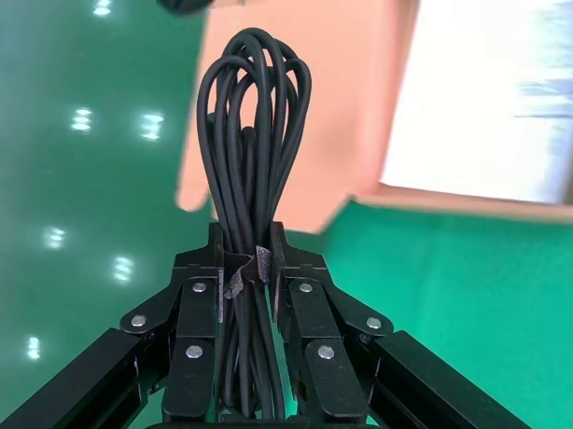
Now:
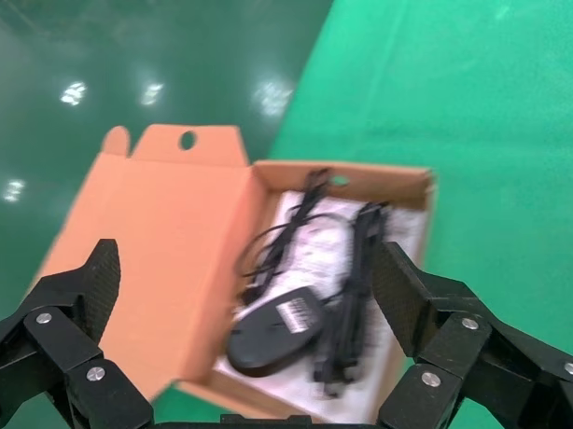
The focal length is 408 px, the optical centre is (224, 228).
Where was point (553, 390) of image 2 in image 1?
on the gripper
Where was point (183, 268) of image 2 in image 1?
[336, 81]
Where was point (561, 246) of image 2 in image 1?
out of view
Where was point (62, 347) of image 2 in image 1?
on the gripper
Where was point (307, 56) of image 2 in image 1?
out of view
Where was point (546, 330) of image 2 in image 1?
out of view
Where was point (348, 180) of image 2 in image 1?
out of view
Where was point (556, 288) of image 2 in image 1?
out of view
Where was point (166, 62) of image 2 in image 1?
out of view
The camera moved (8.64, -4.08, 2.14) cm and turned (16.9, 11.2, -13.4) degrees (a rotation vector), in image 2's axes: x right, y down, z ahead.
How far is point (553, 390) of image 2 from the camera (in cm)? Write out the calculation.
Match in image 1: it moves with the camera, so can't triangulate
Estimated depth ≈ 8.9 cm
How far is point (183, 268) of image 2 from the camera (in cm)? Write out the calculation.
Match in image 1: (336, 81)
Lens distortion: small
Without the rotation = (336, 81) rotated by (-16.9, -11.2, 13.4) degrees = (265, 227)
Shift in x = 265 - 183 = 82 px
Pixels from centre = 265 - 224 = 41 px
Depth = (focal length · move right - pixels from centre · move ahead) / shift = (408 · 8.64 - 41 · 2.14) / 82 = (3525.12 - 87.74) / 82 = 3437.38 / 82 = 41.9 cm
